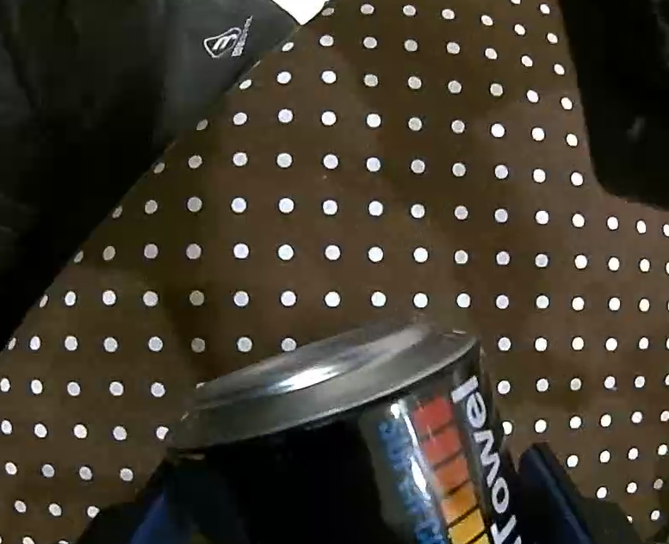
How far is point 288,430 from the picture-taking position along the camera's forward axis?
7.6 centimetres

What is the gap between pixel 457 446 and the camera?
0.08m

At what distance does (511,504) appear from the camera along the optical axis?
84 millimetres

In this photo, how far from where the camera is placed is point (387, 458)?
0.07m

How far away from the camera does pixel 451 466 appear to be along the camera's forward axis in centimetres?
7.7

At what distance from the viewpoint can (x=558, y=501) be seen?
3.36 inches

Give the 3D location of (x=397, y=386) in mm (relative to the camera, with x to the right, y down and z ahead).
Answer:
(9, 17, 78)

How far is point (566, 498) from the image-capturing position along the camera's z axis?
85mm

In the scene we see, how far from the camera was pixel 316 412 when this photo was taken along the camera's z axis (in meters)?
0.08

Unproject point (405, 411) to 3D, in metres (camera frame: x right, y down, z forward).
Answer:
(0.011, 0.021, 0.076)

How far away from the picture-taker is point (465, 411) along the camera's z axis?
0.08 metres

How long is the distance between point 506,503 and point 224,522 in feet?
0.16

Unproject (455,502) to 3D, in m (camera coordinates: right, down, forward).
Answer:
(0.019, 0.036, 0.076)
